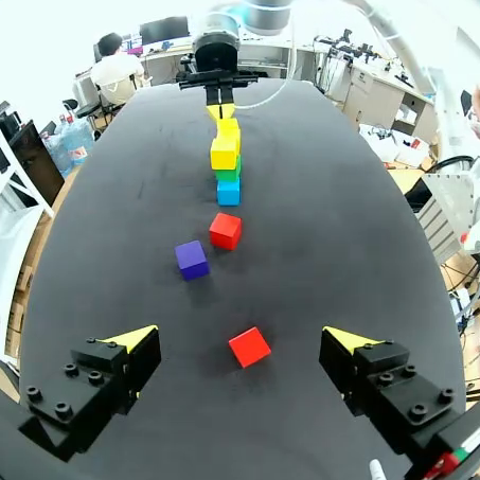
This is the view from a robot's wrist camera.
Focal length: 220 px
What would you say the width of the purple cube located at (192, 262) is? Answer in millimeters.
I'd estimate 31 mm.
Report the point-to-point distance between the purple cube located at (192, 262) and the yellow cube located at (225, 147). Answer in millimeters.
About 143 mm apart.
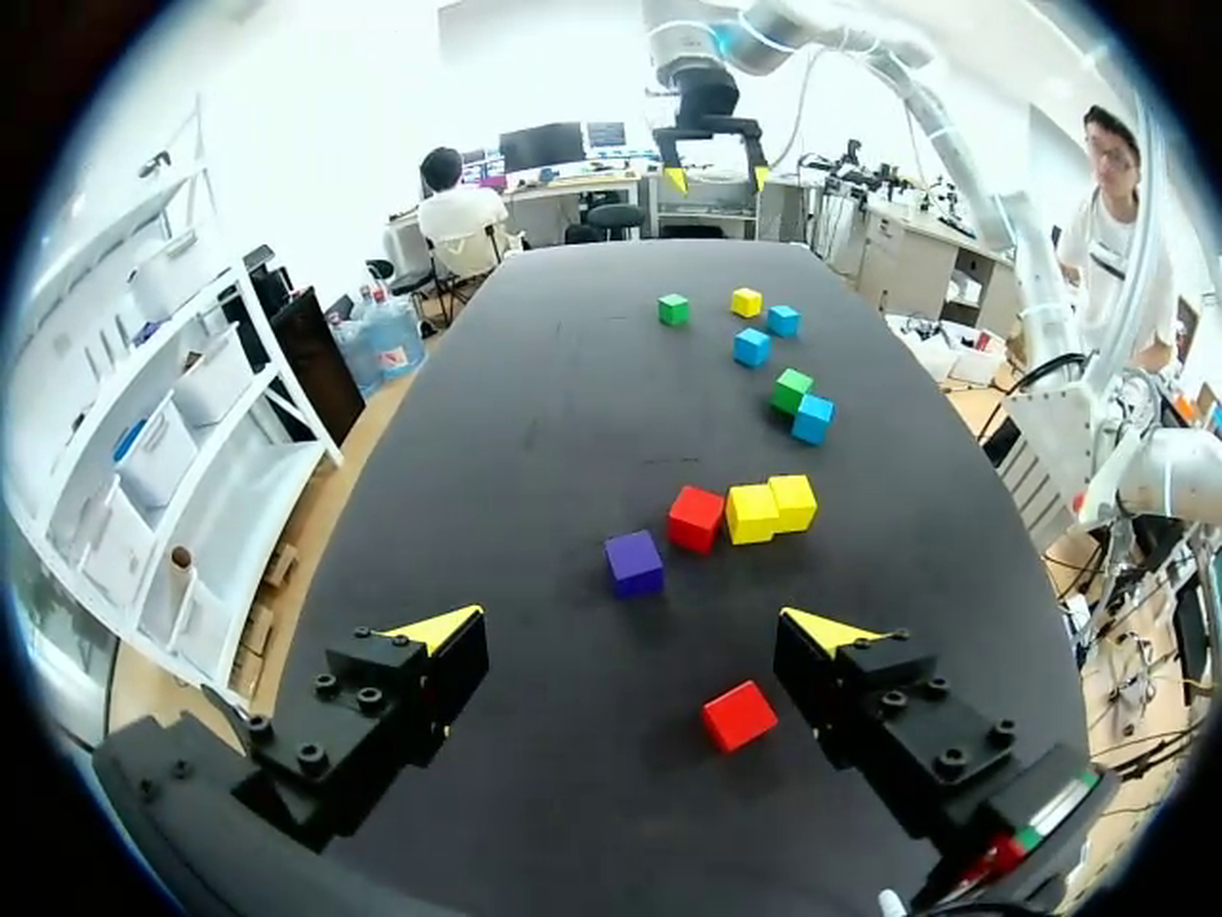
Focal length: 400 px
What would you say the width of the red cube located at (694, 520) is? Answer in millimeters.
I'd estimate 33 mm.
Report the point-to-point distance between the purple cube located at (634, 562) and the red cube located at (694, 520). Answer in millimeters.
About 50 mm apart.
